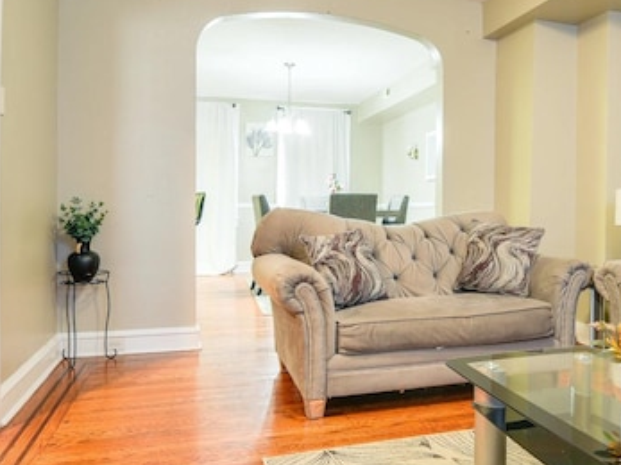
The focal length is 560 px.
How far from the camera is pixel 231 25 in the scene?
17.9 ft

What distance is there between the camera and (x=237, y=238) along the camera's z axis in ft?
27.8

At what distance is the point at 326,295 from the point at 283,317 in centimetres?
40

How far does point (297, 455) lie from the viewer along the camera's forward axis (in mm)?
2154

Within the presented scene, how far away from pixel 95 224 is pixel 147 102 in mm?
892

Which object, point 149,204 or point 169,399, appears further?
point 149,204

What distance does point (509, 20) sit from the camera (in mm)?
3937

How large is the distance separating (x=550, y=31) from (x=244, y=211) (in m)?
5.48

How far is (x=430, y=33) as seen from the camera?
4.25 metres

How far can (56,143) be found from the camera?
3.75m

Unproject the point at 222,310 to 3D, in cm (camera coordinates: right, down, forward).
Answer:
(-79, 73, 543)

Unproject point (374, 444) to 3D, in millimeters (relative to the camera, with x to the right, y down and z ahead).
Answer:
(265, 850, 2220)

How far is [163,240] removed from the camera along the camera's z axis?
154 inches

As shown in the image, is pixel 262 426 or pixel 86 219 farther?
pixel 86 219

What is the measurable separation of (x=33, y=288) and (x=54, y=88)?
1283mm

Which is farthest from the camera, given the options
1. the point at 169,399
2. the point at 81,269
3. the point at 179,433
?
the point at 81,269

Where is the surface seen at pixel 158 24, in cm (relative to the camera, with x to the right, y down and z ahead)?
(-97, -137, 390)

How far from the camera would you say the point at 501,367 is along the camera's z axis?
177 centimetres

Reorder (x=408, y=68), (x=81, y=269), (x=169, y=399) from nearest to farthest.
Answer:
(x=169, y=399)
(x=81, y=269)
(x=408, y=68)

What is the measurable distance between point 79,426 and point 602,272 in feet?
8.35

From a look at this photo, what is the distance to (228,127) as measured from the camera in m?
8.35

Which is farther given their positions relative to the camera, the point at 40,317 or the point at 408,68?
the point at 408,68

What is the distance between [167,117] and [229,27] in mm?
2006
